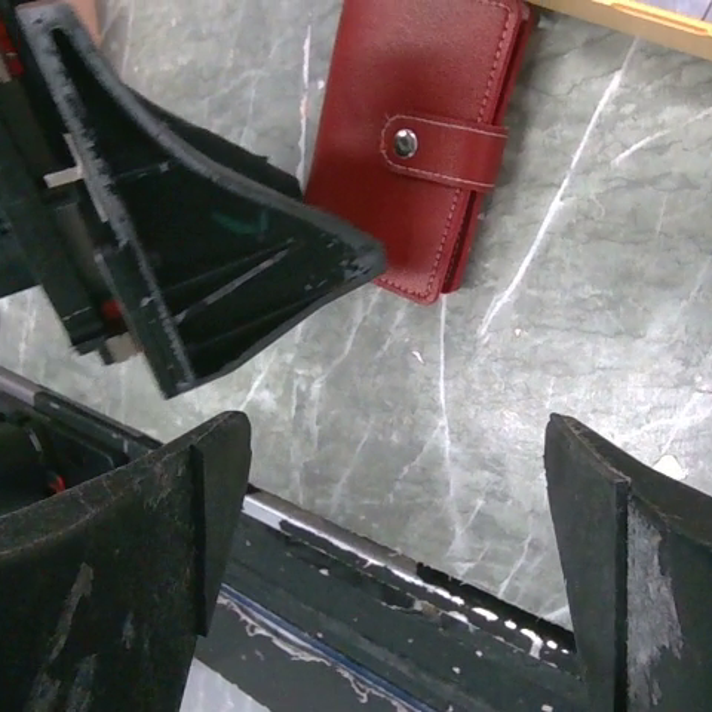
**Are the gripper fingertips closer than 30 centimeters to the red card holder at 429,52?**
Yes

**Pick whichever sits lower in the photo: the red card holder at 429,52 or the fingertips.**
The fingertips

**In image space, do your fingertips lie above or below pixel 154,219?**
Below

